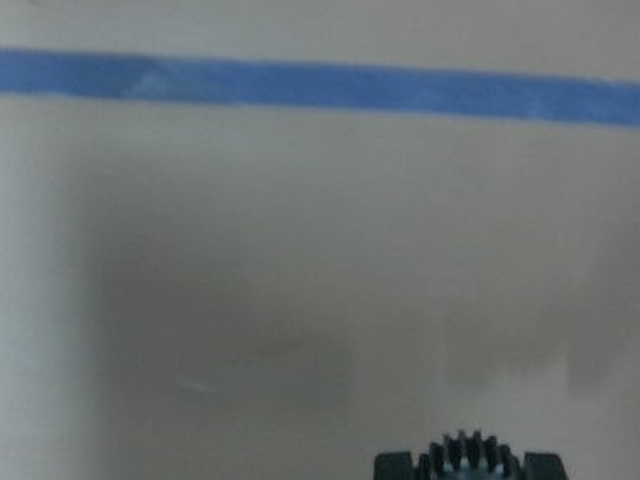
The spot at <98, 232> lies at roughly 19.0 cm from the camera.
From the viewpoint of this photo, the spot at <510, 2> is 16.7 cm away.
In camera coordinates, the spot at <134, 105> has a depth of 18.2 cm.
